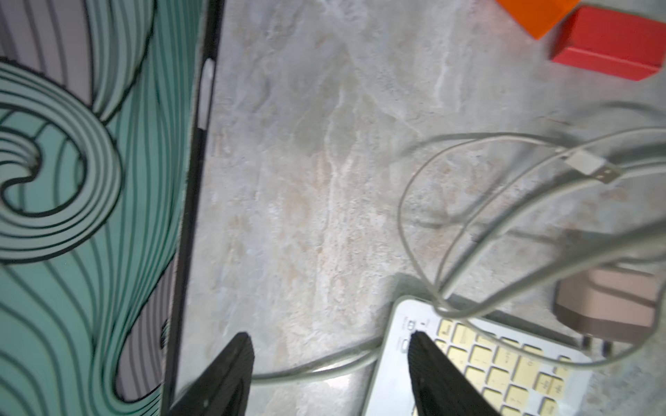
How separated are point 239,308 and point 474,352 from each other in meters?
0.211

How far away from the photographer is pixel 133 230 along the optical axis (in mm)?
214

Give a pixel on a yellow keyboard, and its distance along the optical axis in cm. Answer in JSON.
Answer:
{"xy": [496, 363], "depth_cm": 19.3}

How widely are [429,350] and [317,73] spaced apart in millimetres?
212

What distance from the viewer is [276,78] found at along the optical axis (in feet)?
0.708

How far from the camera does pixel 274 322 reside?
0.223m

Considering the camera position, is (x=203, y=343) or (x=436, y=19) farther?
(x=203, y=343)

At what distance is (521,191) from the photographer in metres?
0.187

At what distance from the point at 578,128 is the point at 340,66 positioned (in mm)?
194

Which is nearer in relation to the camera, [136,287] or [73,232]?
[73,232]

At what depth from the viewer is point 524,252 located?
0.187 metres

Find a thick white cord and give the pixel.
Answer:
(318, 376)

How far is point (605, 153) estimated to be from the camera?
0.178 meters

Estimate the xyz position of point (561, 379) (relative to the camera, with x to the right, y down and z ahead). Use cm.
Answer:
(18.7, 12.5, 18.6)

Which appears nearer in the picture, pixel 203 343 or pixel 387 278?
pixel 387 278

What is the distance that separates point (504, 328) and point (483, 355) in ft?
0.090

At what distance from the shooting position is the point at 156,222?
236 mm

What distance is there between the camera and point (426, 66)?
0.196 metres

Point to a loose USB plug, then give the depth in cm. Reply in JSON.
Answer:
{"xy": [590, 167], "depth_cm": 17.9}

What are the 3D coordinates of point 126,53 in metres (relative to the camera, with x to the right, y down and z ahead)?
(-0.156, -0.115, 0.180)
